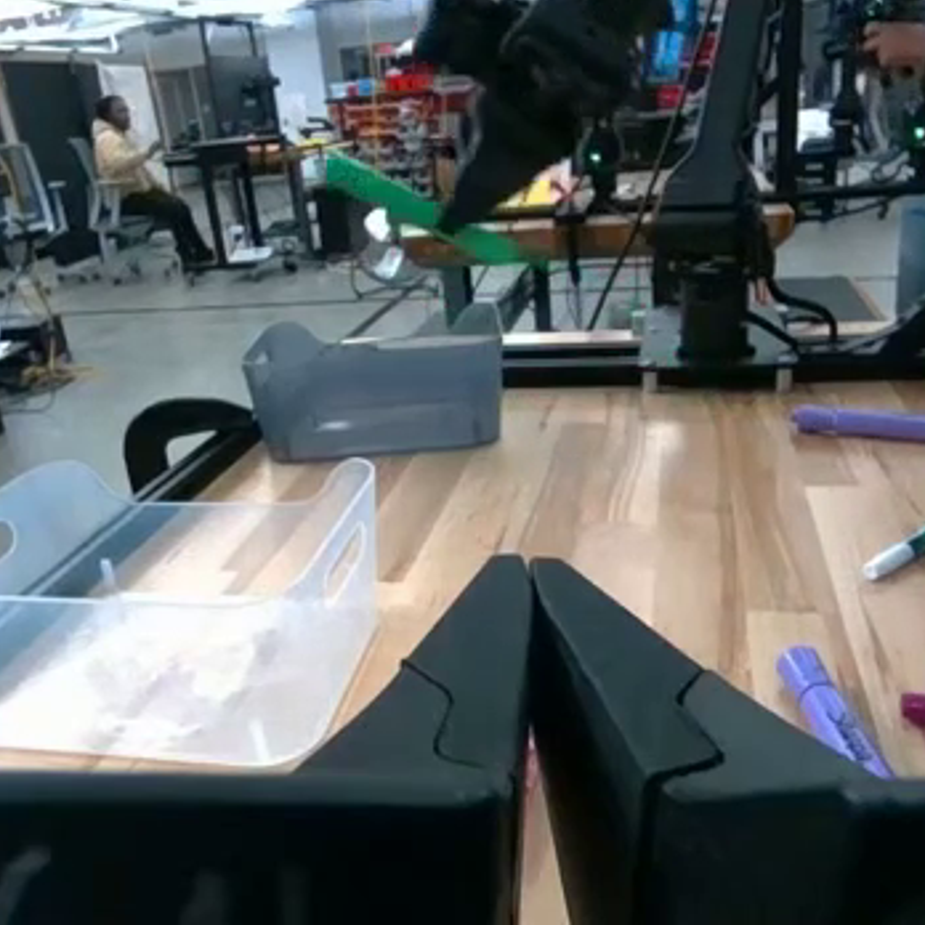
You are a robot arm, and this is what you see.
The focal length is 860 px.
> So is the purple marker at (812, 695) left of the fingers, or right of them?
right
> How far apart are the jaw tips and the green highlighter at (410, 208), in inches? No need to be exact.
17
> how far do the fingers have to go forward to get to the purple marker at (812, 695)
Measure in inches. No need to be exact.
8
